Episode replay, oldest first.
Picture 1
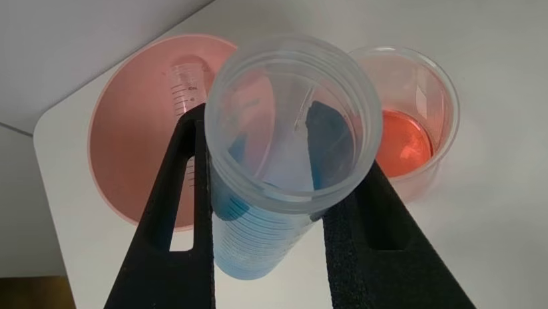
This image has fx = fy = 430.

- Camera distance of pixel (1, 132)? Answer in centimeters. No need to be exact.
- About 43 centimeters
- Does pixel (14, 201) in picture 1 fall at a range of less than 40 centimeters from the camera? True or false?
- False
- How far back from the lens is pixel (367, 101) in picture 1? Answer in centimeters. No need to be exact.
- About 9 centimeters
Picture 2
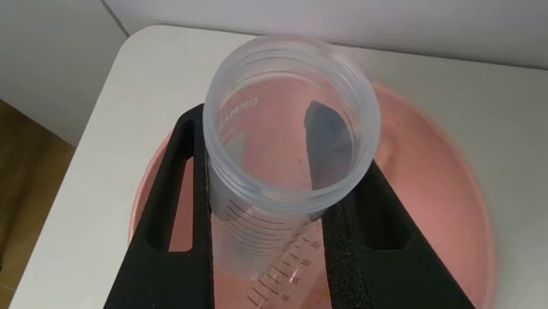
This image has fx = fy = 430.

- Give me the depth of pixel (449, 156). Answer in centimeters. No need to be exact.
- About 19 centimeters
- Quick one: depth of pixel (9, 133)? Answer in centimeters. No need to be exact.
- About 127 centimeters
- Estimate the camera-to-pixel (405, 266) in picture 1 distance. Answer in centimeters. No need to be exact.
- About 8 centimeters
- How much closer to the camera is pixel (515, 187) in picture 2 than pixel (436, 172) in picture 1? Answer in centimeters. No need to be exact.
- 8 centimeters
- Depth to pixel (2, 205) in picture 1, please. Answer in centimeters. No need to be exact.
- About 57 centimeters
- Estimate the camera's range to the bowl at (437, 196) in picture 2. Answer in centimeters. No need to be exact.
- About 20 centimeters
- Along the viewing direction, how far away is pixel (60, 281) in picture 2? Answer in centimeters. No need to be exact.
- About 27 centimeters
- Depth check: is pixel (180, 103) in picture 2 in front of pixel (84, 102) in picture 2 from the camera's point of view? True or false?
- True
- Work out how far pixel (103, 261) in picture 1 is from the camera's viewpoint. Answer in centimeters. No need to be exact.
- About 39 centimeters
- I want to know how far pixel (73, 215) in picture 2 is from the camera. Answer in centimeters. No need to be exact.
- About 29 centimeters
